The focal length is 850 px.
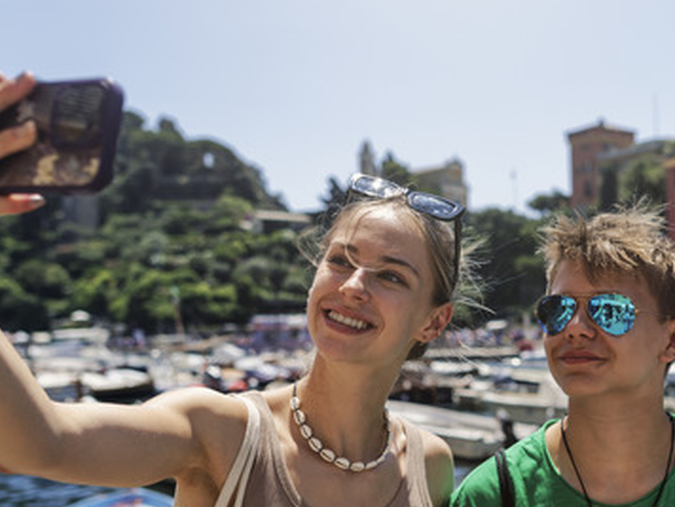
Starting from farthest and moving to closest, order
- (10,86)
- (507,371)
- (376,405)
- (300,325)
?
1. (300,325)
2. (507,371)
3. (376,405)
4. (10,86)

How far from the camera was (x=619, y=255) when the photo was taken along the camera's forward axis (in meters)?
2.18

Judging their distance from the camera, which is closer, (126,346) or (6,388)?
(6,388)

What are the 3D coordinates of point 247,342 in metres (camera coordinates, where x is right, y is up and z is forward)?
(-5.43, -5.62, 54.17)

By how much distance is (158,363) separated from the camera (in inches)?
1543

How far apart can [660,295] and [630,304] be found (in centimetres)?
12

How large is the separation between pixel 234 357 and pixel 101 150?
38232 mm

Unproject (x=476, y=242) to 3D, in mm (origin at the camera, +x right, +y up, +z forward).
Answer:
(464, 38, 2784)

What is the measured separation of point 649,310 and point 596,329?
6.9 inches

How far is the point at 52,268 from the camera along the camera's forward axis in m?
74.4

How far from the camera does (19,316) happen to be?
65761mm

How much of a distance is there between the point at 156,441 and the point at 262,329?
60069 millimetres

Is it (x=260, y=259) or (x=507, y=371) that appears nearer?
(x=507, y=371)

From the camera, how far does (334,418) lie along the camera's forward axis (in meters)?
2.17

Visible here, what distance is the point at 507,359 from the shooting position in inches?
1479

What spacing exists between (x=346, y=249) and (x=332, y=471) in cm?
56

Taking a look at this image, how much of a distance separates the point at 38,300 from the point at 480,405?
166 feet

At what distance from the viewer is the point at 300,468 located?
2.03 metres

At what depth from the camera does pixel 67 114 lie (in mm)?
1229

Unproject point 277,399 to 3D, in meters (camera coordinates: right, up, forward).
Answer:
(-0.15, -0.38, 2.23)

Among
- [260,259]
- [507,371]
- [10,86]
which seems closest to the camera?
[10,86]

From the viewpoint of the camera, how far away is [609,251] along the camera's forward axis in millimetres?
2187
